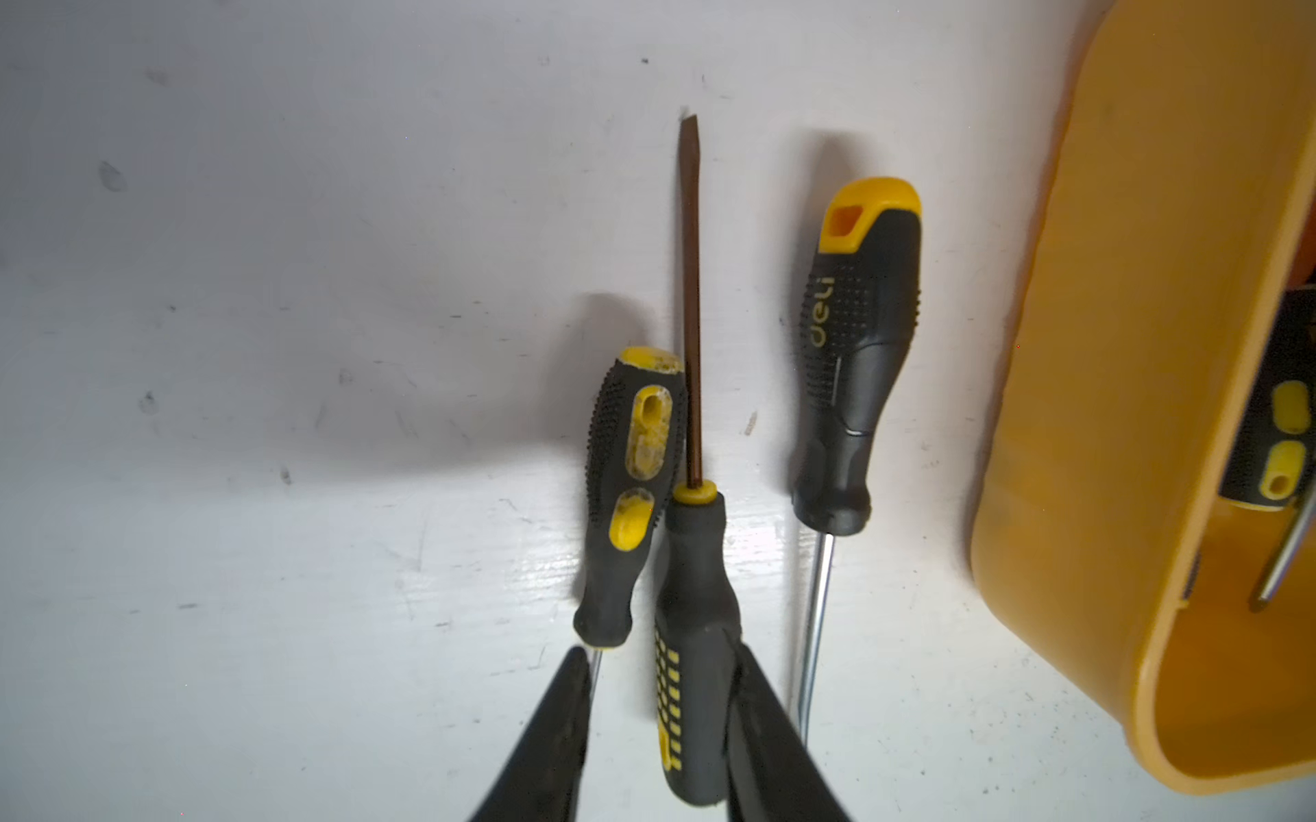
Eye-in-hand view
> Does moving the Deli screwdriver at [855, 357] a short way to the left in the image take it farther from the worktop at [286, 570]?
a: no b: yes
a
> As the camera sees it, on which side, left or right, is the Deli screwdriver at [855, 357] free to be touched without a sideways swipe also catching the smaller screwdriver at [625, 484]?
a: left b: right
b
> Reading the objects left to right like words in a sentence, does the worktop at [286, 570] come after or before the smaller screwdriver at [625, 484]?
a: after b: before
b
> If the image were displayed upside down on a monitor, which of the smaller screwdriver at [625, 484] or the Deli screwdriver at [855, 357] would a viewer see further down the screen?
a: the Deli screwdriver b: the smaller screwdriver
a
